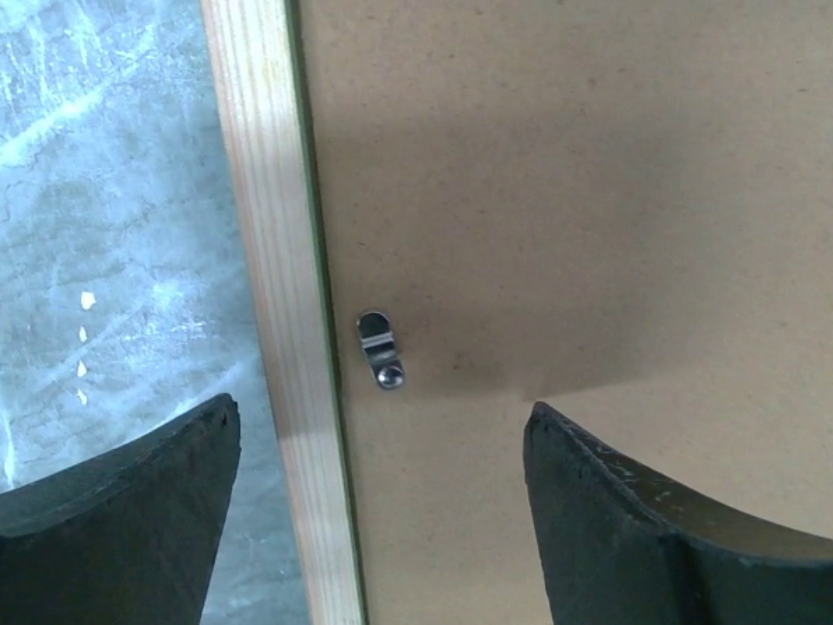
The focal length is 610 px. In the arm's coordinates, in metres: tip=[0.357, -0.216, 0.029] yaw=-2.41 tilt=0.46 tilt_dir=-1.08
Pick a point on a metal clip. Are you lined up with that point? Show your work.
Metal clip: pixel (376, 341)
Spot straight below the gripper: (379, 394)
Offset right in the picture ~ -0.002 m
Offset up in the picture ~ 0.016 m
Picture right, in the arm's axes = (cos(yaw), sin(yaw)) = (cos(-2.41), sin(-2.41)) = (-0.744, -0.668)
Picture up, in the arm's axes = (-sin(yaw), cos(yaw)) = (0.668, -0.744)
Move = offset right * picture right + offset up * picture up = -0.002 * (-0.744, -0.668) + 0.016 * (0.668, -0.744) = (0.012, -0.011) m
Target = tip + move = (0.357, -0.216) + (0.012, -0.011) = (0.369, -0.227) m
Length of the move = sqrt(0.012**2 + (-0.011)**2) = 0.016 m
Lined up (within 0.02 m)? 0.016 < 0.02, so yes
